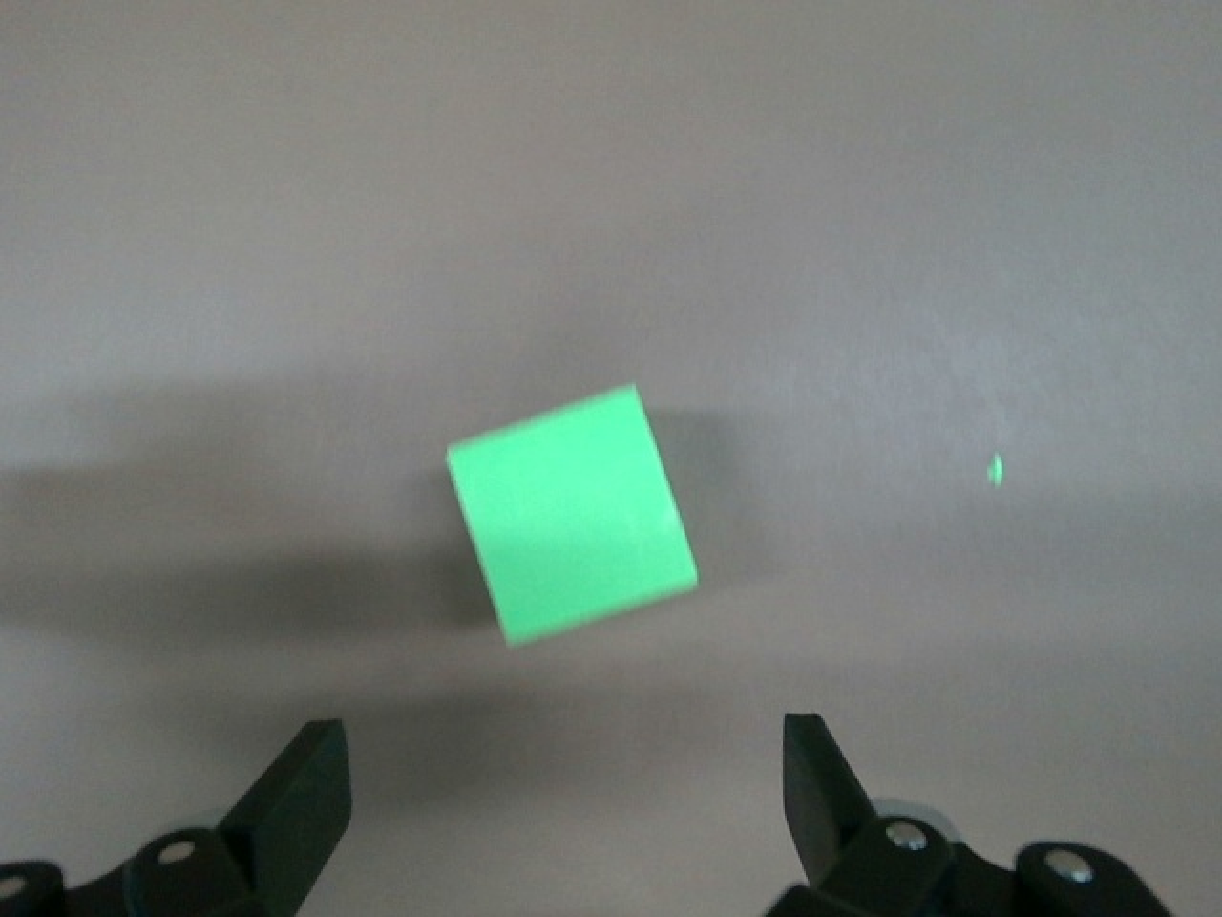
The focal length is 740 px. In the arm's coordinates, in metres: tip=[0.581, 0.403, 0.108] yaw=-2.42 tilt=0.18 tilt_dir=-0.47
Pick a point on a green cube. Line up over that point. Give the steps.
Green cube: pixel (566, 497)
Spot straight below the gripper: (604, 639)
Gap right in the image ≈ -0.005 m
Gap up in the image ≈ 0.052 m
Image right, in the arm's axes = (cos(yaw), sin(yaw)) = (cos(-2.42), sin(-2.42)) = (-0.751, -0.661)
Image up, in the arm's axes = (-sin(yaw), cos(yaw)) = (0.661, -0.751)
Move = gap right × image right + gap up × image up = -0.005 × (-0.751, -0.661) + 0.052 × (0.661, -0.751) = (0.038, -0.036) m
Goal = tip + move = (0.581, 0.403) + (0.038, -0.036) = (0.619, 0.367) m
Distance to move = √(0.038² + (-0.036)²) = 0.052 m
Lined up before the move (within 0.02 m)? 0.052 ≥ 0.02, so no
